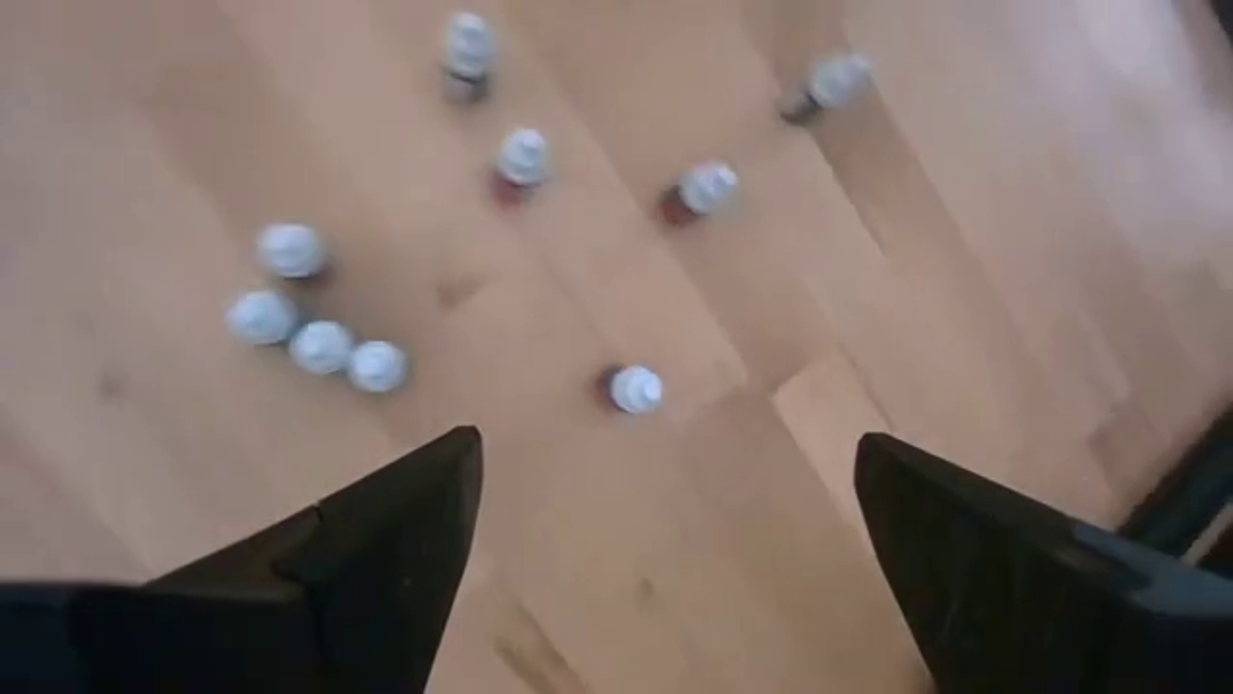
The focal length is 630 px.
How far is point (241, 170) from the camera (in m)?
0.230
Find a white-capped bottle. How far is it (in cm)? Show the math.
Pixel: (262, 317)
Edges: (262, 292), (262, 344)
Size in the image = 344 - 292 = 52 px
Physical size ≈ 1.7 cm
Distance from the camera = focal length · physical size / size in the image = 630 · 1.7 / 52 = 20.6 cm
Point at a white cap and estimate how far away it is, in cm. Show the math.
Pixel: (322, 338)
Edges: (312, 372), (328, 322)
Size in the image = √((328 - 312)² + (372 - 322)²) = 52 px
Physical size ≈ 1.7 cm
Distance from the camera = focal length · physical size / size in the image = 630 · 1.7 / 52 = 20.6 cm
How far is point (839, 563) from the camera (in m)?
0.290
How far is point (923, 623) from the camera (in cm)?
8.6
